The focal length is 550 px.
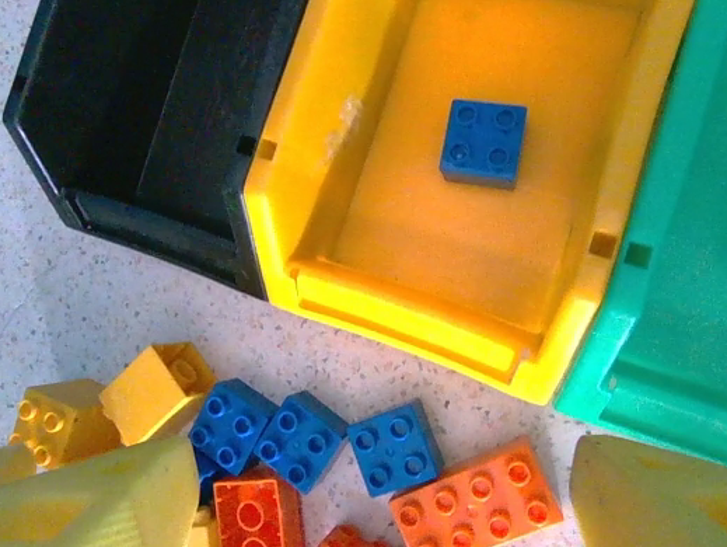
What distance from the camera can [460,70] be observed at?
250 mm

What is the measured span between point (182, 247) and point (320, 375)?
0.285 ft

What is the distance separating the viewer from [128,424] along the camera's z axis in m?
0.255

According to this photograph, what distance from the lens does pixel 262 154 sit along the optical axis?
19.2 cm

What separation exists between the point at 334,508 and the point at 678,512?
0.216 metres

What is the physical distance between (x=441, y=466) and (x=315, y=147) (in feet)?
0.473

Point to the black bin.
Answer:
[178, 220]

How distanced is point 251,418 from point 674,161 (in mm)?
194

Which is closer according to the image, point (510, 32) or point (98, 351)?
point (510, 32)

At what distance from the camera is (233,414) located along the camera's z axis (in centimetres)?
25.3

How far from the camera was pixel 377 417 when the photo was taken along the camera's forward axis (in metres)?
0.235

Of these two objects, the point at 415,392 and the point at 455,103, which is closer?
the point at 455,103

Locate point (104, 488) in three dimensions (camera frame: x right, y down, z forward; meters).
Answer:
(-0.034, 0.028, 0.073)

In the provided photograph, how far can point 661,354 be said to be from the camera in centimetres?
21.8

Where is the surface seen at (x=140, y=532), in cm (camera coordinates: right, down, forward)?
(-3.0, 3.5, 7.5)

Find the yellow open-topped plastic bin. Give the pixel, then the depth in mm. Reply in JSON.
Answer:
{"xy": [292, 143], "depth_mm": 196}

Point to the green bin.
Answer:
(666, 269)

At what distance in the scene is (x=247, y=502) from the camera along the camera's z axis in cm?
24.6

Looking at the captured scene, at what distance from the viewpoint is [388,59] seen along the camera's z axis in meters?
0.247

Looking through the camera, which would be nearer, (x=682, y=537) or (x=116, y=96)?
(x=682, y=537)
